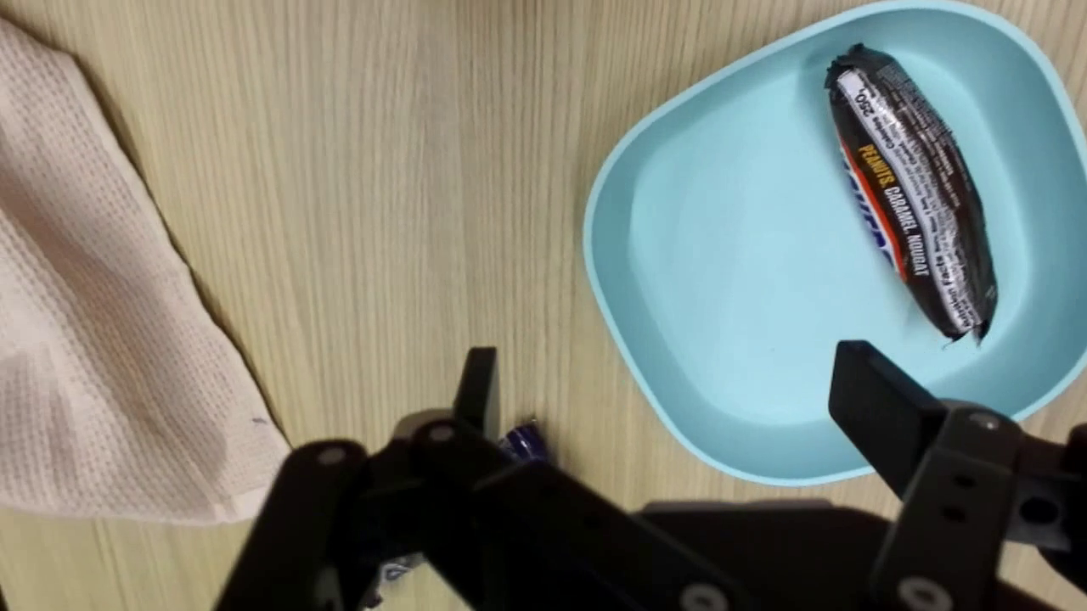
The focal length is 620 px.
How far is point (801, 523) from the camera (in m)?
0.090
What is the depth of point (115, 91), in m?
0.307
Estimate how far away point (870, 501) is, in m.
0.317
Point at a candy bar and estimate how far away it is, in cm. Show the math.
Position in the image: (916, 196)
Edges: (854, 46), (979, 342)
Apparent size = sqrt((979 - 854)**2 + (342 - 46)**2) = 321 px
Actual size ~ 13.0 cm
Distance from the camera = focal length * actual size / apparent size = 620 * 13.0 / 321 = 25.1 cm
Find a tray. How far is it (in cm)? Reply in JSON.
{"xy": [721, 255], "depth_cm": 28.5}
